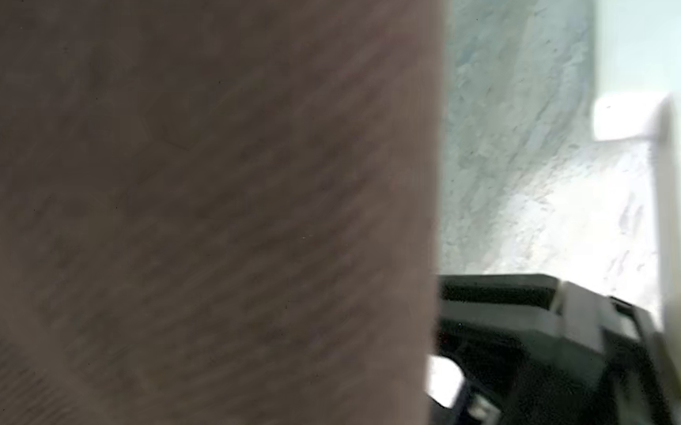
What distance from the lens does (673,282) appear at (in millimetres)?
107

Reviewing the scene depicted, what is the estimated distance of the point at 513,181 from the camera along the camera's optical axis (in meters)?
0.22

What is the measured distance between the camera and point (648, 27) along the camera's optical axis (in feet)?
0.34

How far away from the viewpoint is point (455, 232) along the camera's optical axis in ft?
0.70

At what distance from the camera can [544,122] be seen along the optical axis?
0.722ft

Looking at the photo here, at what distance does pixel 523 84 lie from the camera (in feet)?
0.69

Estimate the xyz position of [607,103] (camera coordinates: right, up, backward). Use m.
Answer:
(0.051, 0.018, -0.107)

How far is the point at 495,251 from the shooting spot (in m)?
0.23

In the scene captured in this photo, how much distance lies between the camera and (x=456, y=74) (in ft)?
0.63

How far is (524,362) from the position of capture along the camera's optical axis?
4.18 inches
